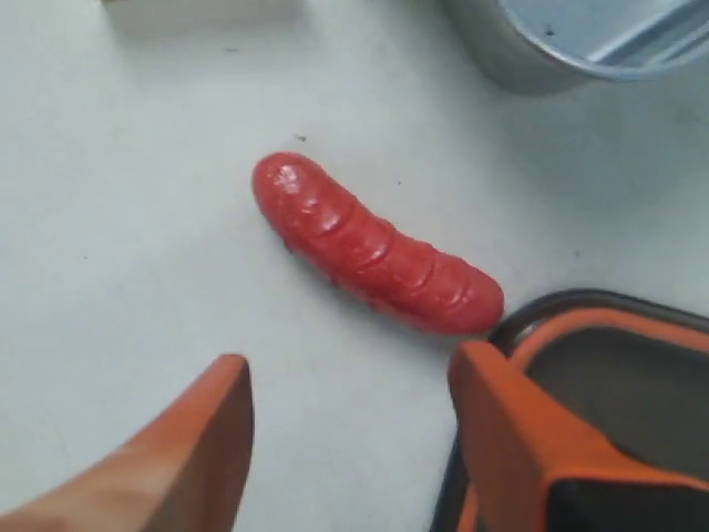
(1) longest dimension the glossy red sausage
1: 20 cm 2: 10 cm
Solution: 2: 10 cm
(2) How wide does the glossy red sausage measure?
1: 1 cm 2: 3 cm
Solution: 2: 3 cm
(3) Estimate the distance from the camera to the glossy red sausage.
1: 72 cm 2: 18 cm 3: 36 cm 4: 9 cm
Solution: 2: 18 cm
